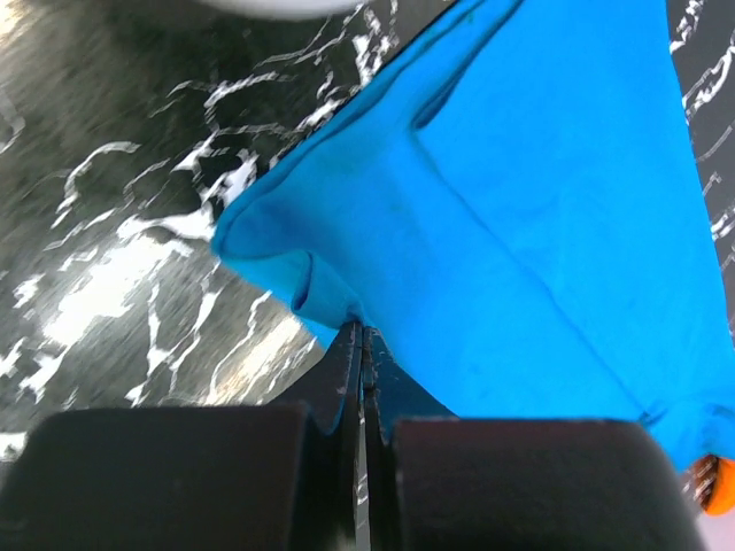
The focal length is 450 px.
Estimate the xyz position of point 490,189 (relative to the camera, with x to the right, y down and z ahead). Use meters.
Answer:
(0.063, -0.047, 0.233)

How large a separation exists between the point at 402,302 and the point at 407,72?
4.50 inches

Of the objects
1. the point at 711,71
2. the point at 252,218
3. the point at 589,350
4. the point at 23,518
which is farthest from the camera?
the point at 589,350

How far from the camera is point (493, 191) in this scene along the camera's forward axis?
23.4 centimetres

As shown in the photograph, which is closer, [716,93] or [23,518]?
[23,518]

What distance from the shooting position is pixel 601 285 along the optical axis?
1.018 ft

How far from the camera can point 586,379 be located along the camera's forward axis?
1.176ft

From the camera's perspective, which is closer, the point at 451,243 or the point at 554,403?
the point at 451,243

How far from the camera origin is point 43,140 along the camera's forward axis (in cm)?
14.8

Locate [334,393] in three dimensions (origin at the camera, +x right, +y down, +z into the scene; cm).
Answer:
(-0.7, 2.2, 8.8)

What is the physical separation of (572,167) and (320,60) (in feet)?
0.511

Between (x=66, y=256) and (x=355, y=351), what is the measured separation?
0.408ft

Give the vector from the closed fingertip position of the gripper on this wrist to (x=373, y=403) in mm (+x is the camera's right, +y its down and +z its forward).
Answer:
(3, 4, -65)

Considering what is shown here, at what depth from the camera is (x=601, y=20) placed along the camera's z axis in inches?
8.55

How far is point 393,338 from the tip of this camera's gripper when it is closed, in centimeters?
10.6

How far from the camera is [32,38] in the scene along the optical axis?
13.7 centimetres

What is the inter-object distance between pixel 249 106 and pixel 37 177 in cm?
7.7

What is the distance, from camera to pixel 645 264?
32.2 cm

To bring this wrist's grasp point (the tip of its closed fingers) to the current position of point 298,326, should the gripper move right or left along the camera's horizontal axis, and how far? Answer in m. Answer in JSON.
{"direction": "left", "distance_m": 0.034}

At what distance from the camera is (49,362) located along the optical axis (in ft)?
0.591

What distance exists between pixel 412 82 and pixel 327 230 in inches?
2.92

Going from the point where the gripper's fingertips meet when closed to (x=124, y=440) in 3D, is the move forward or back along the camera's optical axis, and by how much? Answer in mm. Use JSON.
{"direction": "back", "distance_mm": 117}

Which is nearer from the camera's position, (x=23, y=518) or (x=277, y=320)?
(x=23, y=518)

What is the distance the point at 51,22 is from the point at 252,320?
5.15 inches

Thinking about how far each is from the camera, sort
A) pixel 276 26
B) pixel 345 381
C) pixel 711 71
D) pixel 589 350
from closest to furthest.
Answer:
pixel 345 381, pixel 276 26, pixel 711 71, pixel 589 350

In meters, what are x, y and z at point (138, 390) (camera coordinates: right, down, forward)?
(-0.105, 0.051, 0.202)

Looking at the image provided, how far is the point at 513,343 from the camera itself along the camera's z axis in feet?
0.980
